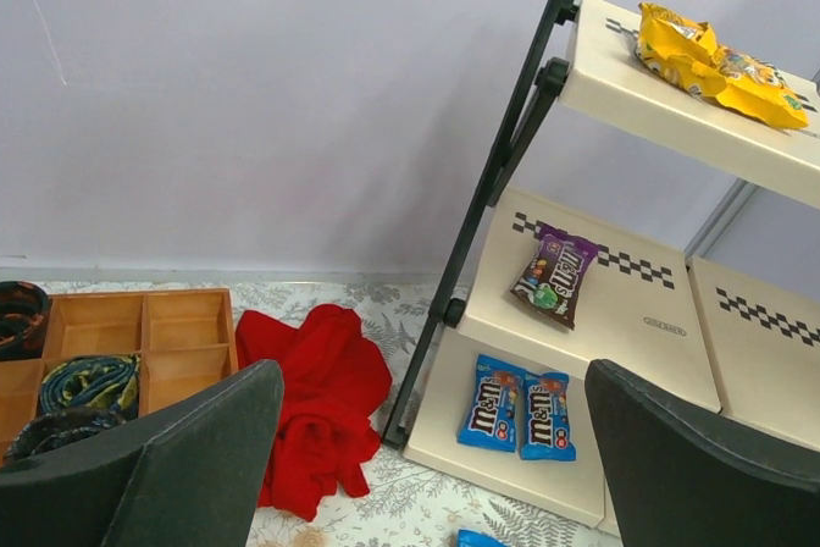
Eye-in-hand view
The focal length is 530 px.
### In which lateral direction, left or right, does the yellow candy bag at (724, 76) sit relative to the gripper?
right

### Robot self-check: advance 0.55 meters in gripper direction; still short of the yellow candy bag at (724, 76)?
no

### Along the line the hand is pointing, how far ahead of the fingertips does the purple bag at (547, 286) lie (m)? Roughly is fine. Number only.
0.23

### sideways offset the purple bag at (547, 286) vs gripper
Measure in m. Roughly is fine.
right: 0.09

